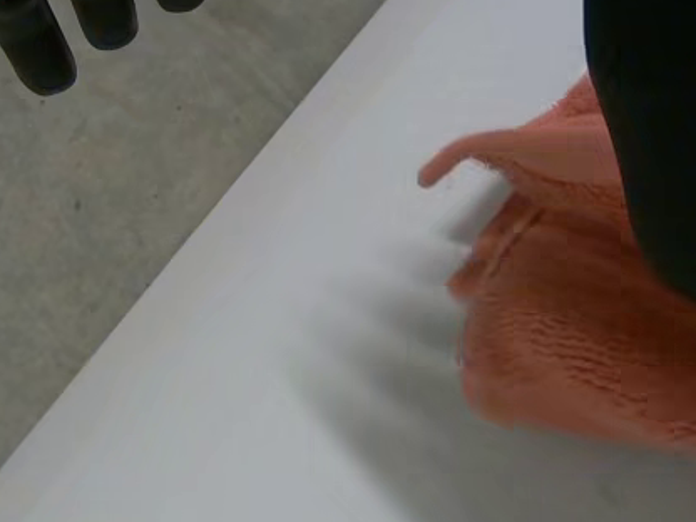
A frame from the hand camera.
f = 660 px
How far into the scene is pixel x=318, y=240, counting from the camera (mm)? About 396 millimeters
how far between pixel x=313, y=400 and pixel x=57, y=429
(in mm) About 353 millimeters
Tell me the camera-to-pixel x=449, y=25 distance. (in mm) About 469 millimeters
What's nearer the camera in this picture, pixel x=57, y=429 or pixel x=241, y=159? Pixel x=57, y=429
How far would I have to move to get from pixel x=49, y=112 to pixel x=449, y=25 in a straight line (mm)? About 353 millimeters
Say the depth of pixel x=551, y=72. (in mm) About 320 millimeters
